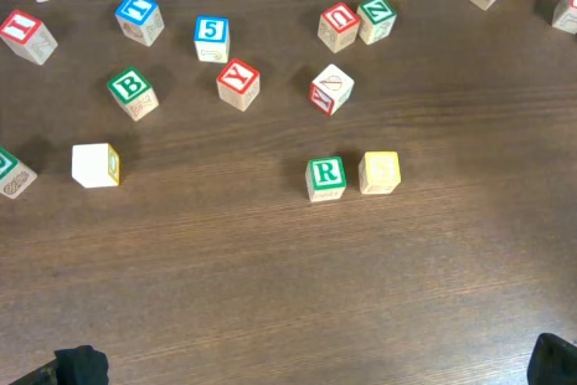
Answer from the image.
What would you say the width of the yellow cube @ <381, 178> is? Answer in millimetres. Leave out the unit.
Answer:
35
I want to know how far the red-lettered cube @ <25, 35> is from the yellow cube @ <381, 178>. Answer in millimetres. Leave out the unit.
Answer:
353
